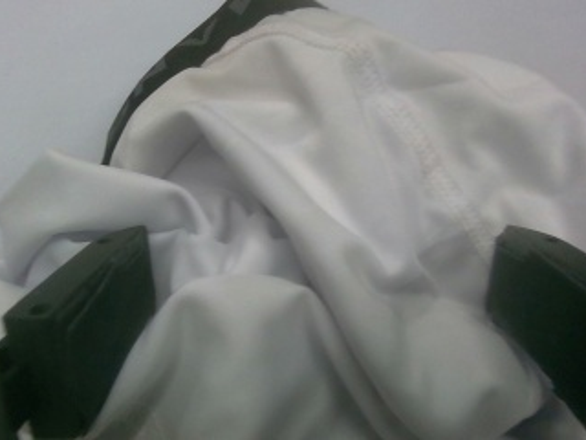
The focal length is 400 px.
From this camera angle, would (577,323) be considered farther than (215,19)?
No

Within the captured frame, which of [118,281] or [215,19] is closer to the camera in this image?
[118,281]

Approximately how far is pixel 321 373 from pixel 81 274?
0.045 metres

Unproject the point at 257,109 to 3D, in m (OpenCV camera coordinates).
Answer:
(-0.008, -0.025, 0.089)

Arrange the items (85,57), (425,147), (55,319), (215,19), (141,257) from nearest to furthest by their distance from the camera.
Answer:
1. (55,319)
2. (141,257)
3. (425,147)
4. (215,19)
5. (85,57)

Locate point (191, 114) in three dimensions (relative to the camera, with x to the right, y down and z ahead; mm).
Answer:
(-22, -23, 86)

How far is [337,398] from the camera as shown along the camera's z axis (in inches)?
2.94

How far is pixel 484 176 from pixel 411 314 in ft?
0.134

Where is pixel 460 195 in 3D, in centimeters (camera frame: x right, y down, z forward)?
(4.0, -0.6, 9.6)

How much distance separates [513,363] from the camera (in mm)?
76

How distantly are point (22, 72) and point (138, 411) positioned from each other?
0.158 meters

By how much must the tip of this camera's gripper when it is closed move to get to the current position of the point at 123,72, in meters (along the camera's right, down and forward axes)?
(-0.080, -0.072, 0.056)

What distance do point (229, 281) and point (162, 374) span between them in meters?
0.019

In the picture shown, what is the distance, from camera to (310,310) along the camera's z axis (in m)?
0.072

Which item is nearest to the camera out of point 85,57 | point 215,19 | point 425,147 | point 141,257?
point 141,257

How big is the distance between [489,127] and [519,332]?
0.049m

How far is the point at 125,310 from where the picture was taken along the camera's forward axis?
70mm

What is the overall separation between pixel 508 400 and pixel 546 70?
22.8 centimetres

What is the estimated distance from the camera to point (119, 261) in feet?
0.229

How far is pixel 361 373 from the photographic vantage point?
75mm

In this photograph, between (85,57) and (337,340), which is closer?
(337,340)

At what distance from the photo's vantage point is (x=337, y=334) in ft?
0.241

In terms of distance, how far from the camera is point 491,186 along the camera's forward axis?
3.83 inches

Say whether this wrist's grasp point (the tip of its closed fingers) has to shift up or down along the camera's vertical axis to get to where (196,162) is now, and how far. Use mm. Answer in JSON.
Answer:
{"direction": "up", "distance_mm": 21}

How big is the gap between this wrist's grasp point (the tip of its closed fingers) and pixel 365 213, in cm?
3.2

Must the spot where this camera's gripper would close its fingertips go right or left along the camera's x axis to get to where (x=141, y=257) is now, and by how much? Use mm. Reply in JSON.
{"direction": "left", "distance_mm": 35}

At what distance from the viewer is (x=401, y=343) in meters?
0.076
